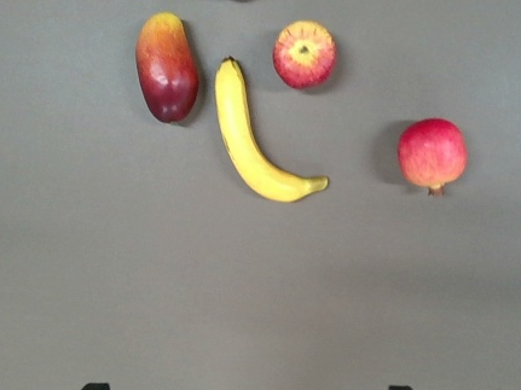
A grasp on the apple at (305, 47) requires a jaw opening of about 0.066 m.
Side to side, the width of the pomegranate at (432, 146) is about 0.076 m.
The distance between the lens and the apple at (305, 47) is 0.499 m.
